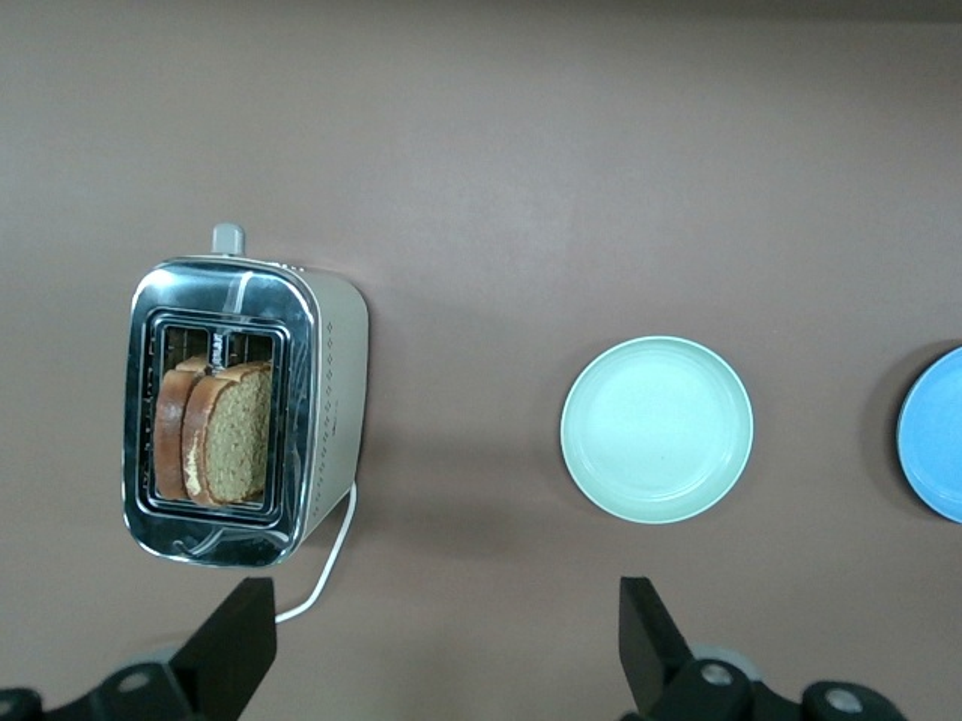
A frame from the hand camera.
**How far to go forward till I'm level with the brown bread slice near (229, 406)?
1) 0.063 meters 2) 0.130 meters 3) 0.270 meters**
3

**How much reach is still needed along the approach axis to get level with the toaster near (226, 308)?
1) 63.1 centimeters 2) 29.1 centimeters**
2

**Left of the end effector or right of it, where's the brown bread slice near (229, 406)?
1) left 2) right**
1

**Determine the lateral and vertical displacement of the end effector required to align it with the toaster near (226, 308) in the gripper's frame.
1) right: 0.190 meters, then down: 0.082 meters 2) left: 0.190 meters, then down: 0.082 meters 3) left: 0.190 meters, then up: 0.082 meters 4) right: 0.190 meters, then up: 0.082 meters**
3

